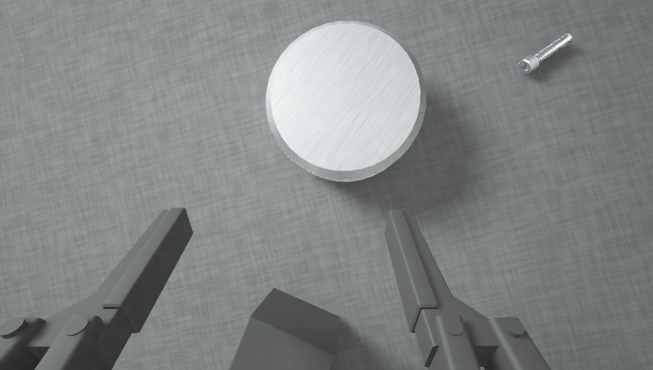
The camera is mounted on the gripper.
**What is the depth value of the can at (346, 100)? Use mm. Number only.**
147

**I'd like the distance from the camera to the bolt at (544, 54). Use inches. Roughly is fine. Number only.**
7

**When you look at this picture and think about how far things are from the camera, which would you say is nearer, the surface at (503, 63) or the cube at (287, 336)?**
cube at (287, 336)

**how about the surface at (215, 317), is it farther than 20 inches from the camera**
no

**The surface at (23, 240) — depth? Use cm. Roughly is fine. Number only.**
20

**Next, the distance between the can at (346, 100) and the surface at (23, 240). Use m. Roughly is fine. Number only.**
0.24

